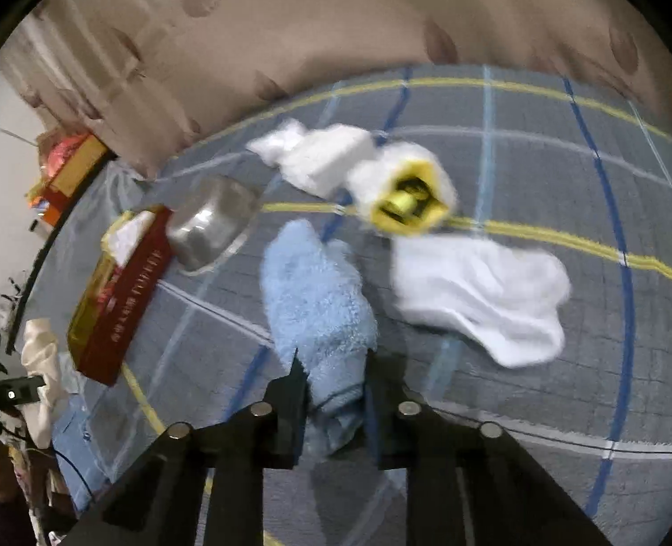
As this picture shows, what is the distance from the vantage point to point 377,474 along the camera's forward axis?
98 mm

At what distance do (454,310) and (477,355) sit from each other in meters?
0.034

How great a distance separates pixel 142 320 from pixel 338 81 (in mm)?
414

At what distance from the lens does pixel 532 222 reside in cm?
13.4

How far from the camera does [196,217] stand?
22.7 centimetres

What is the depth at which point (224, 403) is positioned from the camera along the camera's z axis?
150 mm

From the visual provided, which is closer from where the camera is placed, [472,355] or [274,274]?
[472,355]

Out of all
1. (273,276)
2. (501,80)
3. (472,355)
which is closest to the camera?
(472,355)

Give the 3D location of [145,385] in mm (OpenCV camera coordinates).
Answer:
(-176, 101, 191)

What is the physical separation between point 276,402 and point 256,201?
22.2cm

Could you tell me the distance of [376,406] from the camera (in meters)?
0.079

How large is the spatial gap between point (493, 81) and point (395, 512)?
1.258ft

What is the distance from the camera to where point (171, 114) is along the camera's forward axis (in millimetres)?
522

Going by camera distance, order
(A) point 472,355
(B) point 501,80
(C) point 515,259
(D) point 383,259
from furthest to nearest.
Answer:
(B) point 501,80, (D) point 383,259, (A) point 472,355, (C) point 515,259

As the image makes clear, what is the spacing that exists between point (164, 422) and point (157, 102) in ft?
2.420

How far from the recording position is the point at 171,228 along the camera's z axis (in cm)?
24.2

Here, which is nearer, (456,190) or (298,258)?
(298,258)

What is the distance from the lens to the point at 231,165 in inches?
14.15

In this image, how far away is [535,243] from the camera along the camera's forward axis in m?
0.127

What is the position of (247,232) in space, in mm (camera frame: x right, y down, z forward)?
(-81, -37, 241)

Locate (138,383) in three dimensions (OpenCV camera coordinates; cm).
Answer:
(-19.1, 10.4, 19.8)

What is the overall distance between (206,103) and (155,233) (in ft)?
1.177

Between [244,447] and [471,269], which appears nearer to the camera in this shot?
[244,447]
